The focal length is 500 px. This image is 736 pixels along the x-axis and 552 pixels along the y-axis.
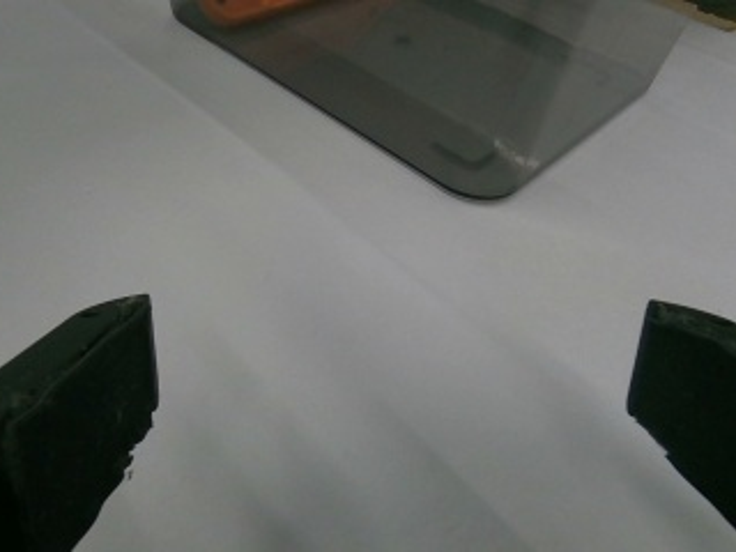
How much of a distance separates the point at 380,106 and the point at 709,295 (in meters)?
0.150

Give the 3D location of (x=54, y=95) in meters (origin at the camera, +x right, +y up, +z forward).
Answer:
(-0.141, 0.081, 0.217)

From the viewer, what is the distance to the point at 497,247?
181mm

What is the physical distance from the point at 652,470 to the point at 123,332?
132 mm

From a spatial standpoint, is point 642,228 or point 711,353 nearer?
point 711,353

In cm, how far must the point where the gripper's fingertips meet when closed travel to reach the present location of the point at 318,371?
3.9

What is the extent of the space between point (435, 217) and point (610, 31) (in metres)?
0.208

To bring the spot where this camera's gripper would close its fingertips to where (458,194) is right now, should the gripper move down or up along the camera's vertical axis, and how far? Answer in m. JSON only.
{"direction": "up", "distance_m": 0.038}

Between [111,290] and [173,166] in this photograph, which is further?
[173,166]

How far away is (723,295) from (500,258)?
7.7cm

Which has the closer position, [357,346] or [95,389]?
[95,389]

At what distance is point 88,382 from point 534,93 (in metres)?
0.245

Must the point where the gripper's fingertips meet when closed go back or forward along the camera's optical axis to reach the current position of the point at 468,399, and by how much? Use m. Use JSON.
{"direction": "forward", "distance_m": 0.028}

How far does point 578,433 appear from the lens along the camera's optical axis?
0.137m

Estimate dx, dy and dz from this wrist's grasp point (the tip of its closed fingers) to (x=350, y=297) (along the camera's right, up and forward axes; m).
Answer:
(-0.009, 0.000, 0.047)

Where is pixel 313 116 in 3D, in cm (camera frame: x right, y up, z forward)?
(-2.4, 7.2, 22.3)

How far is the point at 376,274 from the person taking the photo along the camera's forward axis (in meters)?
0.167

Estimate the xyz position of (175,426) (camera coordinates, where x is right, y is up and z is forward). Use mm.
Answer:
(-50, -39, 127)

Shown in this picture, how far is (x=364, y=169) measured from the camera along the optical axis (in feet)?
0.661

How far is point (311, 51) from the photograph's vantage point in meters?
0.259

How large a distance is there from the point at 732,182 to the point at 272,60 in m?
0.217

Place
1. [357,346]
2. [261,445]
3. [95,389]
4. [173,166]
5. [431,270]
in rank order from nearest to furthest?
[95,389] < [261,445] < [357,346] < [431,270] < [173,166]

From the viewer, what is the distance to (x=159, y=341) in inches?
5.61

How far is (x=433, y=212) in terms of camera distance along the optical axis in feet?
0.619

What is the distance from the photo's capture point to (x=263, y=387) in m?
0.137

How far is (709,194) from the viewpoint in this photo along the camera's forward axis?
21.4 cm

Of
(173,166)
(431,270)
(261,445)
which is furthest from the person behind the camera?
(173,166)
